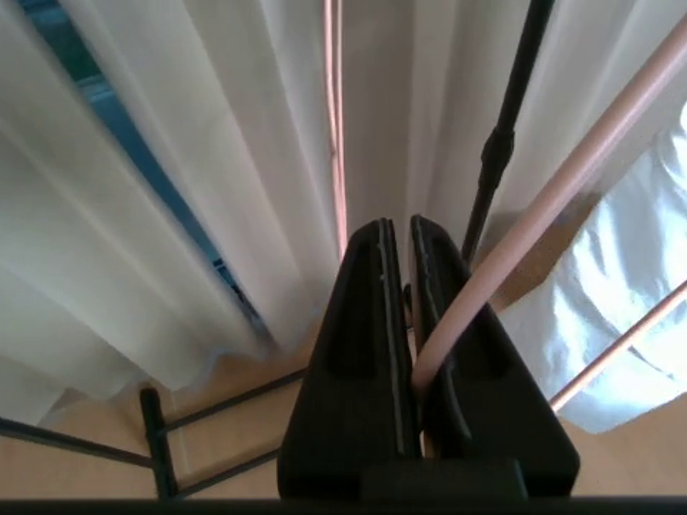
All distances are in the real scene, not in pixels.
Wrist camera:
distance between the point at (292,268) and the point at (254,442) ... 473 mm
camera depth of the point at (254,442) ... 1193 mm
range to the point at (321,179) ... 787 mm
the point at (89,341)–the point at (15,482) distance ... 519 mm
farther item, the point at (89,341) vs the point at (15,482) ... the point at (15,482)
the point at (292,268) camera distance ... 1083 mm
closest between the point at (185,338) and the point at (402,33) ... the point at (402,33)
